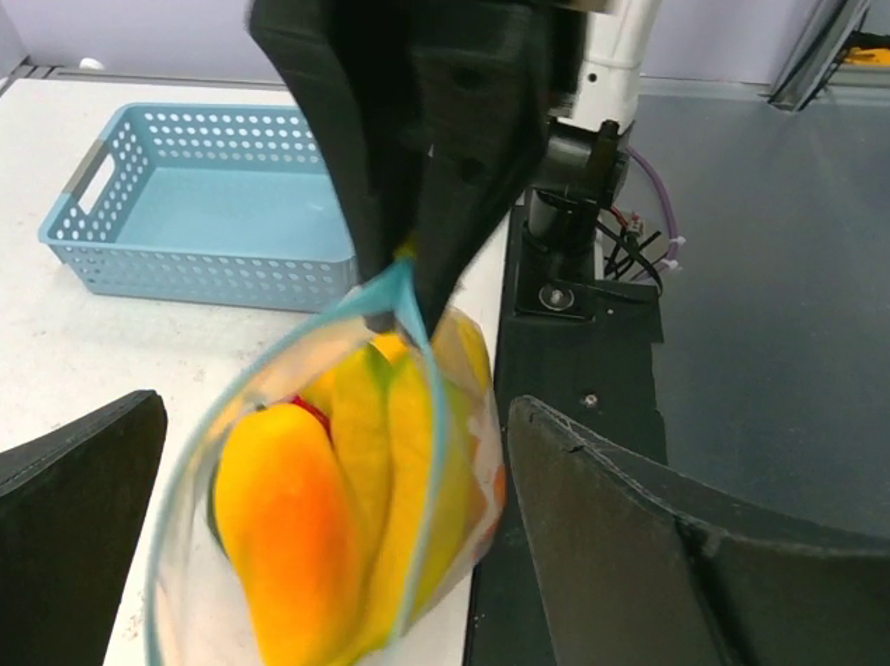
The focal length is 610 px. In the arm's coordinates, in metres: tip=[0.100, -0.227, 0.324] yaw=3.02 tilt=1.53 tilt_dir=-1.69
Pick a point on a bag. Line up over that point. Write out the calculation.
Bag: at (331, 507)
Going straight down, the gripper lands at: (358, 537)
Error right in the image ≈ -0.009 m
Error up in the image ≈ 0.009 m
Image right, in the arm's axes = (cos(yaw), sin(yaw)) = (cos(3.02), sin(3.02)) = (-0.993, 0.121)
Image up, in the arm's axes = (-sin(yaw), cos(yaw)) = (-0.121, -0.993)
Move = error right · image right + error up · image up = -0.009 · (-0.993, 0.121) + 0.009 · (-0.121, -0.993) = (0.008, -0.010) m
Goal = tip + move = (0.100, -0.227) + (0.008, -0.010) = (0.108, -0.237) m
Distance to move = √(0.008² + (-0.010)²) = 0.013 m
Already lined up (within 0.02 m)? 0.013 < 0.02, so yes
